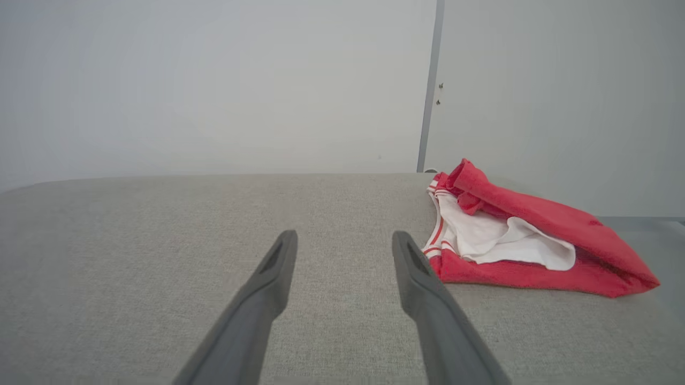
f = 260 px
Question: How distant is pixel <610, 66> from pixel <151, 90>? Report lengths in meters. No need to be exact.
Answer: roughly 1.13 m

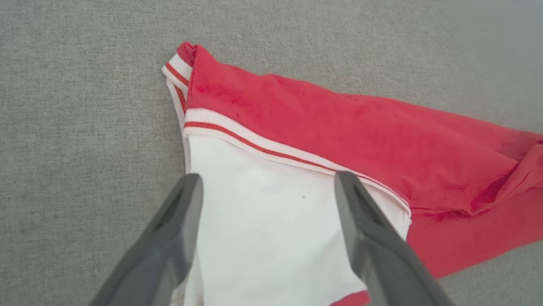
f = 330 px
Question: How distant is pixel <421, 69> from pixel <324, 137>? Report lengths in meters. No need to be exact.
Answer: roughly 0.17 m

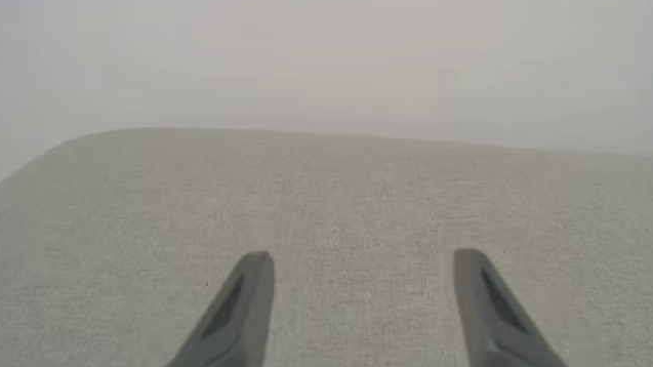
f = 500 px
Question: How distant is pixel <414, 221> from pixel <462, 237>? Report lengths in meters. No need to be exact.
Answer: roughly 0.04 m

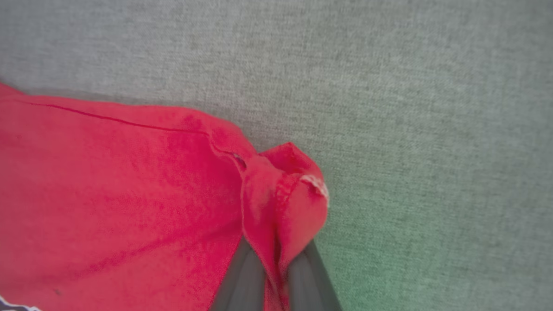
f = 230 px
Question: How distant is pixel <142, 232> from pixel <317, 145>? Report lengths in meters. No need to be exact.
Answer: roughly 0.10 m

